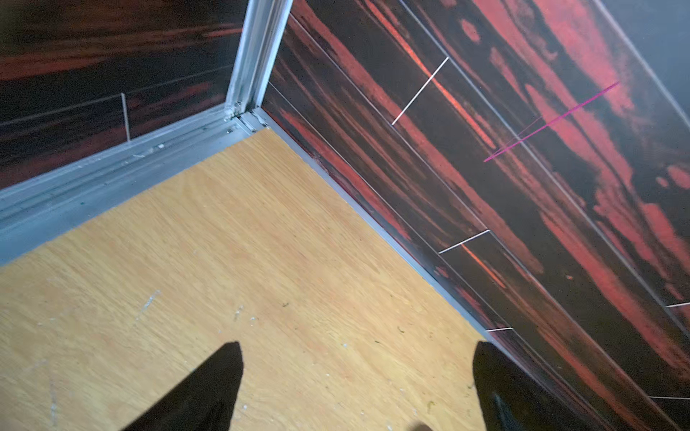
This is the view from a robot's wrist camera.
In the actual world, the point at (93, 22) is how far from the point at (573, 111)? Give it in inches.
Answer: ~19in
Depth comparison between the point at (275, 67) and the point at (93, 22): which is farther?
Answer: The point at (275, 67)
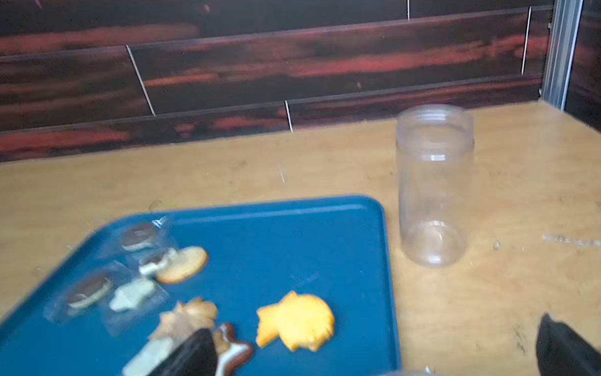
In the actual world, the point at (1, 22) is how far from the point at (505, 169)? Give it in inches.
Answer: ~30in
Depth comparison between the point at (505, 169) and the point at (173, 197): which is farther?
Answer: The point at (173, 197)
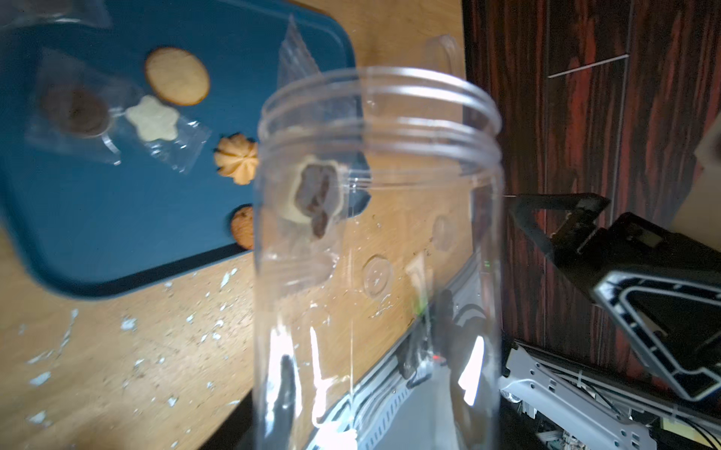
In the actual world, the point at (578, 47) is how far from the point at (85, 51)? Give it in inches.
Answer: ~26in
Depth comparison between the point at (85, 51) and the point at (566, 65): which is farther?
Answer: The point at (566, 65)
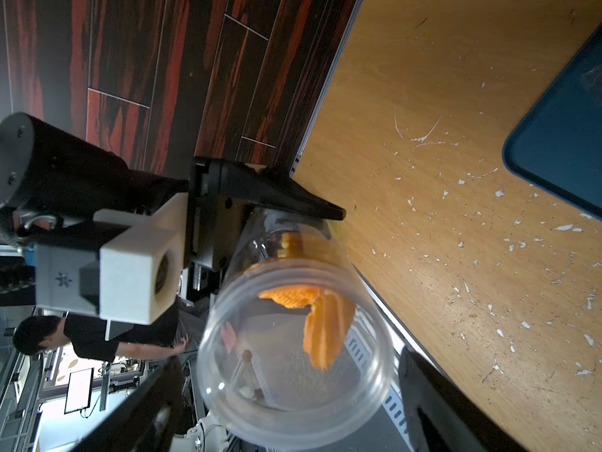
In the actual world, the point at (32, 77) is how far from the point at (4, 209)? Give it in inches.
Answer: ~21in
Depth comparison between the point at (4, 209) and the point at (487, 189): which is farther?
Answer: The point at (487, 189)
